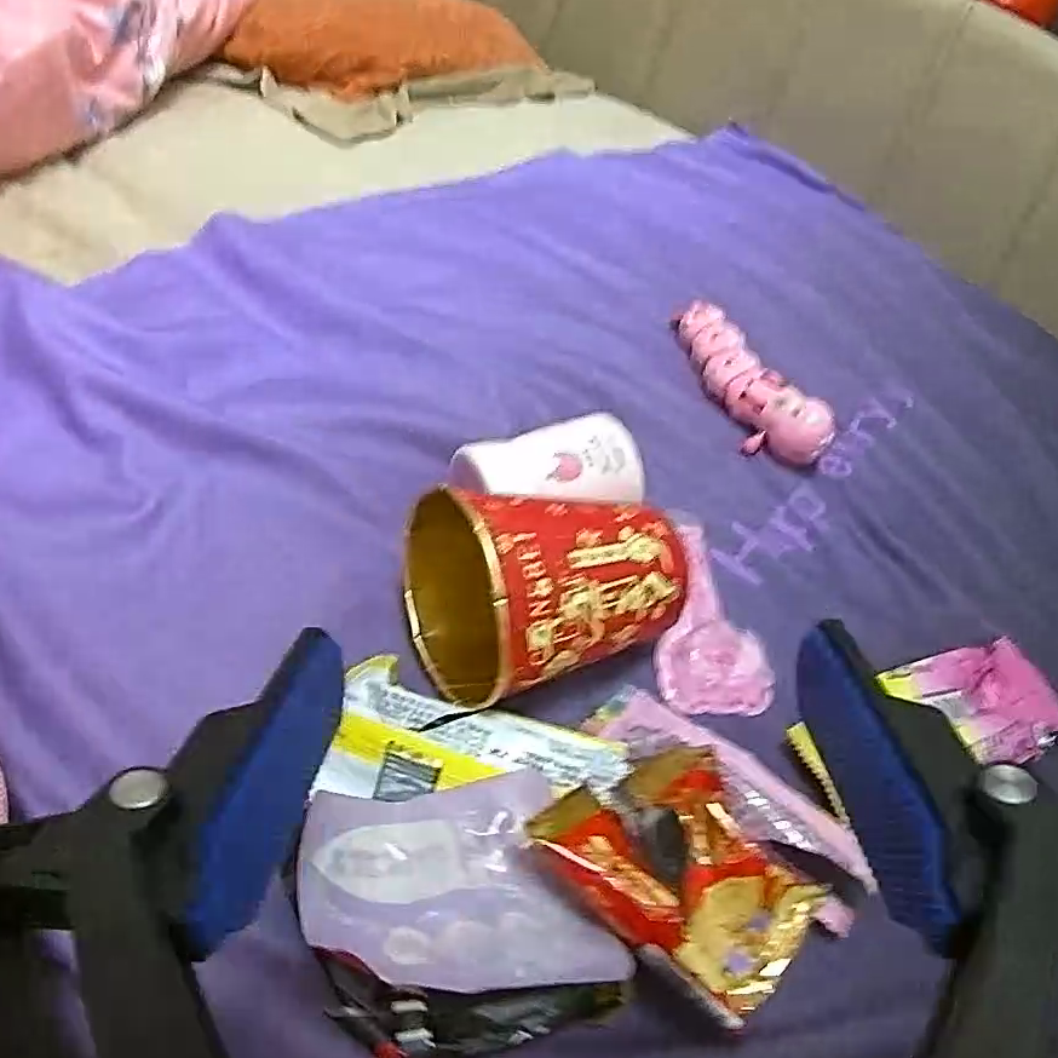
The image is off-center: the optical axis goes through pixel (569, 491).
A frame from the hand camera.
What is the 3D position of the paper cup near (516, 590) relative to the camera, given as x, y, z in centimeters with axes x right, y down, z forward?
(-1.4, 3.9, 21.1)

